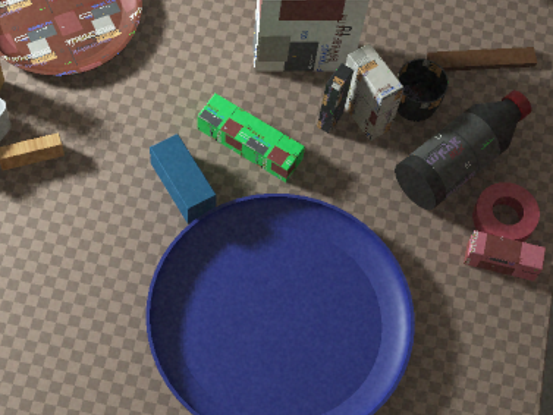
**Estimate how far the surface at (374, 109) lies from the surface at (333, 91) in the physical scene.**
51 mm

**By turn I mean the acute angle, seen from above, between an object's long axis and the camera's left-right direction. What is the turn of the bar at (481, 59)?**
6 deg

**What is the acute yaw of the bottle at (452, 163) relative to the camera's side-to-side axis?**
41 deg

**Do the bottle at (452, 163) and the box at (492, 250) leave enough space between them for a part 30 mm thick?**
yes

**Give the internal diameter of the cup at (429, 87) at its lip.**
50 mm

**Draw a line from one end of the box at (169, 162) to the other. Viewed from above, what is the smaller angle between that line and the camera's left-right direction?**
59 deg

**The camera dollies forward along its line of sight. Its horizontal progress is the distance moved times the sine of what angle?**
25 deg

